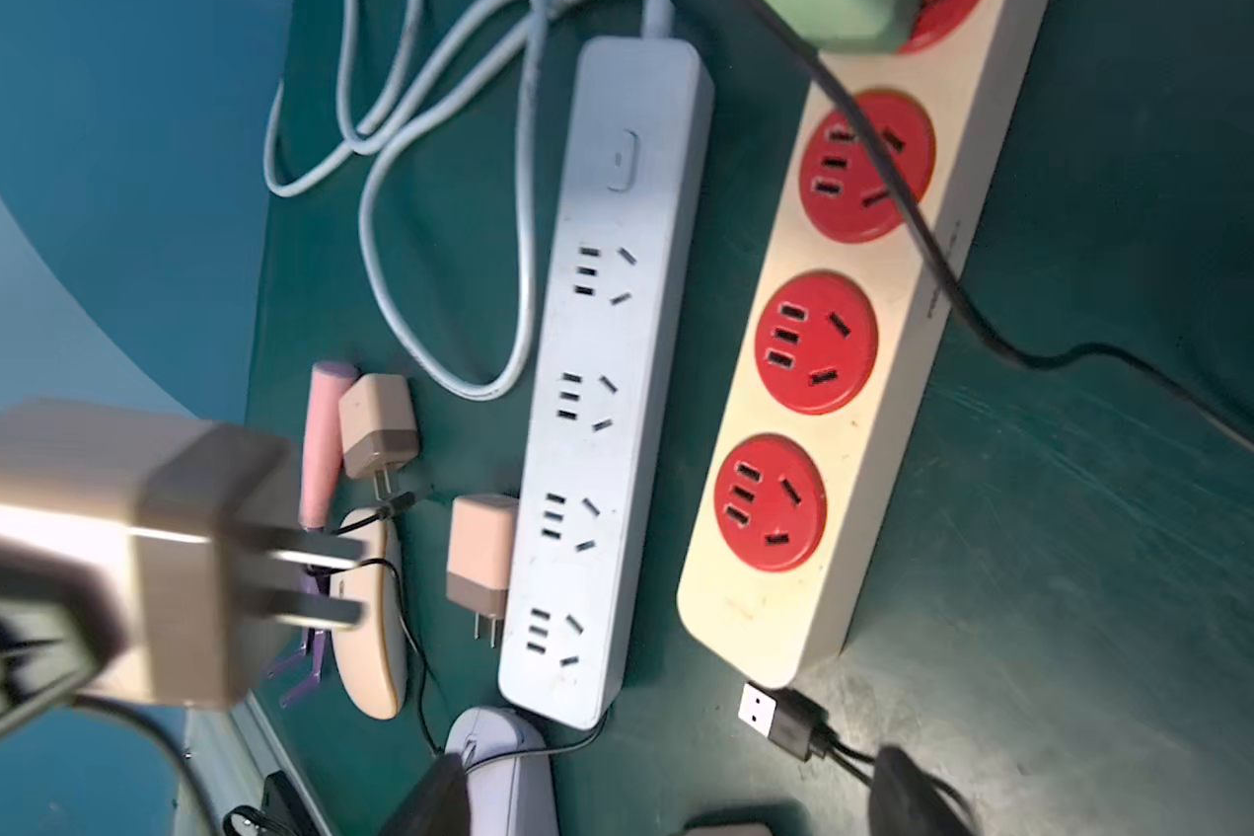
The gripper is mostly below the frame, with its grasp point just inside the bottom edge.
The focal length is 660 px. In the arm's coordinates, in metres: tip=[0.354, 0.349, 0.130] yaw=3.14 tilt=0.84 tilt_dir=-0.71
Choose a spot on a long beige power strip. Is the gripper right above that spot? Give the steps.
Long beige power strip: pixel (969, 175)
Spot straight below the gripper: (951, 639)
Offset right in the picture ≈ 0.013 m
Offset up in the picture ≈ 0.111 m
Picture right, in the arm's axes = (cos(yaw), sin(yaw)) = (cos(3.14), sin(3.14)) = (-1.000, 0.002)
Picture up, in the arm's axes = (-sin(yaw), cos(yaw)) = (-0.002, -1.000)
Move = offset right × picture right + offset up × picture up = 0.013 × (-1.000, 0.002) + 0.111 × (-0.002, -1.000) = (-0.013, -0.111) m
Target = tip + move = (0.354, 0.349) + (-0.013, -0.111) = (0.341, 0.238) m
Length of the move = √((-0.013)² + (-0.111)²) = 0.112 m
Lined up (within 0.02 m)? 0.112 ≥ 0.02, so no
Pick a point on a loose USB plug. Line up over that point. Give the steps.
Loose USB plug: pixel (767, 715)
Spot straight below the gripper: (951, 639)
Offset right in the picture ≈ -0.057 m
Offset up in the picture ≈ -0.031 m
Picture right, in the arm's axes = (cos(yaw), sin(yaw)) = (cos(3.14), sin(3.14)) = (-1.000, 0.002)
Picture up, in the arm's axes = (-sin(yaw), cos(yaw)) = (-0.002, -1.000)
Move = offset right × picture right + offset up × picture up = -0.057 × (-1.000, 0.002) + (-0.031) × (-0.002, -1.000) = (0.057, 0.031) m
Target = tip + move = (0.354, 0.349) + (0.057, 0.031) = (0.411, 0.380) m
Length of the move = √(0.057² + 0.031²) = 0.065 m
Lined up before the move (within 0.02 m)? 0.065 ≥ 0.02, so no
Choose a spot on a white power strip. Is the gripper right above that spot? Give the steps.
White power strip: pixel (628, 327)
Spot straight below the gripper: (951, 639)
Offset right in the picture ≈ -0.090 m
Offset up in the picture ≈ 0.087 m
Picture right, in the arm's axes = (cos(yaw), sin(yaw)) = (cos(3.14), sin(3.14)) = (-1.000, 0.002)
Picture up, in the arm's axes = (-sin(yaw), cos(yaw)) = (-0.002, -1.000)
Move = offset right × picture right + offset up × picture up = -0.090 × (-1.000, 0.002) + 0.087 × (-0.002, -1.000) = (0.090, -0.087) m
Target = tip + move = (0.354, 0.349) + (0.090, -0.087) = (0.444, 0.262) m
Length of the move = √(0.090² + (-0.087)²) = 0.125 m
Lined up (within 0.02 m)? 0.125 ≥ 0.02, so no
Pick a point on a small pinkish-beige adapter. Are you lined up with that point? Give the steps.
Small pinkish-beige adapter: pixel (116, 543)
Spot straight below the gripper: (951, 639)
Offset right in the picture ≈ -0.052 m
Offset up in the picture ≈ 0.036 m
Picture right, in the arm's axes = (cos(yaw), sin(yaw)) = (cos(3.14), sin(3.14)) = (-1.000, 0.002)
Picture up, in the arm's axes = (-sin(yaw), cos(yaw)) = (-0.002, -1.000)
Move = offset right × picture right + offset up × picture up = -0.052 × (-1.000, 0.002) + 0.036 × (-0.002, -1.000) = (0.052, -0.036) m
Target = tip + move = (0.354, 0.349) + (0.052, -0.036) = (0.406, 0.313) m
Length of the move = √(0.052² + (-0.036)²) = 0.063 m
Lined up (within 0.02 m)? 0.063 ≥ 0.02, so no
